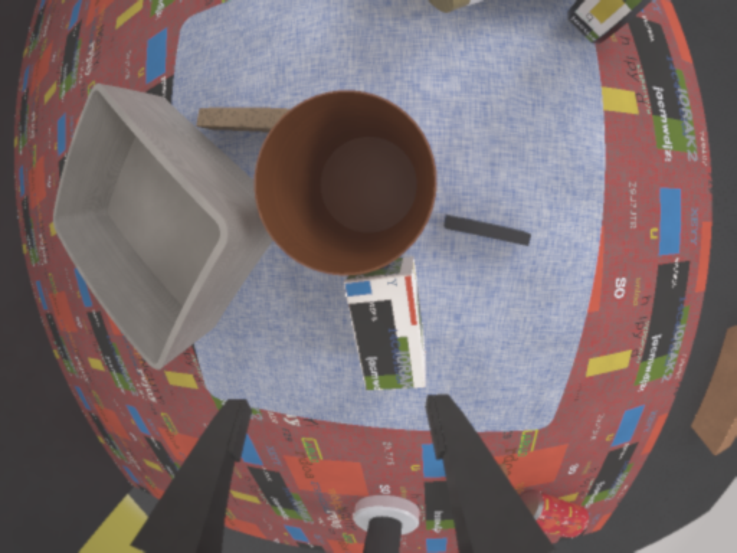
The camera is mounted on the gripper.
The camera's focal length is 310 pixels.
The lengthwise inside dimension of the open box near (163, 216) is 201mm.
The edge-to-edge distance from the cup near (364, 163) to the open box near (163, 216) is 25mm.
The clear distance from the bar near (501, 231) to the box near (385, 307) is 33mm.
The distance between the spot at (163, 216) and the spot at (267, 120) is 156mm.
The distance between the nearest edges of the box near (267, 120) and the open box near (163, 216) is 10mm.
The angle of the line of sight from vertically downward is 19 degrees.
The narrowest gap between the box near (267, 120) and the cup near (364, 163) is 21mm.
